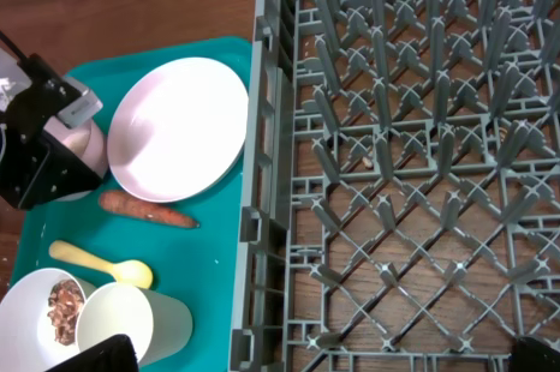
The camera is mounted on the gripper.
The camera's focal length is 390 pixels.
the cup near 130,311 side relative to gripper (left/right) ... left
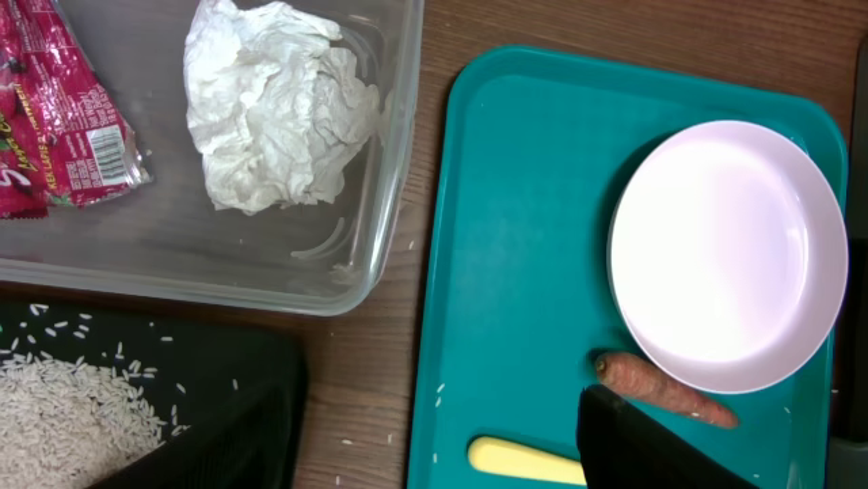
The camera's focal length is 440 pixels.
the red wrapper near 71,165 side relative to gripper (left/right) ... left
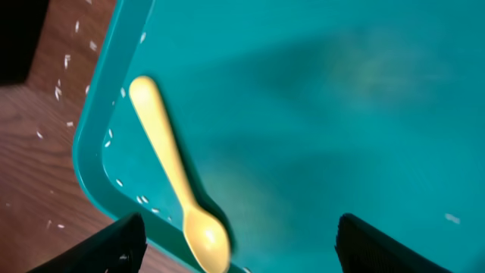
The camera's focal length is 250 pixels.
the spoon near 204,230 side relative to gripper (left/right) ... left
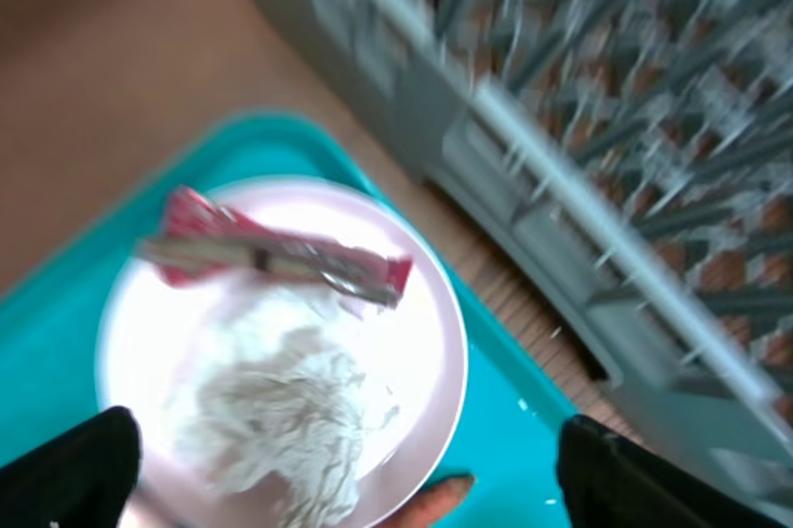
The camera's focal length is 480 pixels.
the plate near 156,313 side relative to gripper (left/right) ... left
